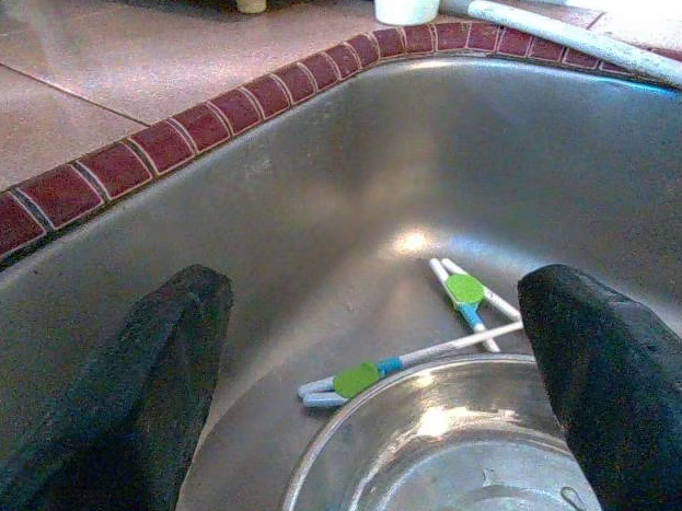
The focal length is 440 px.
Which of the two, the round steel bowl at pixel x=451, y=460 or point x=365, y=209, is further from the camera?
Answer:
Point x=365, y=209.
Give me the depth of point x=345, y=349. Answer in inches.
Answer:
Roughly 10.5 inches.
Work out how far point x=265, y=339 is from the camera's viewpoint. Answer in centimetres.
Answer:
24.4 centimetres or so.
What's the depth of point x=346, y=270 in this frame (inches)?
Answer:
The camera is 11.2 inches from point x=346, y=270.
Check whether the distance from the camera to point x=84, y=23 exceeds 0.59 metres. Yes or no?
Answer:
No
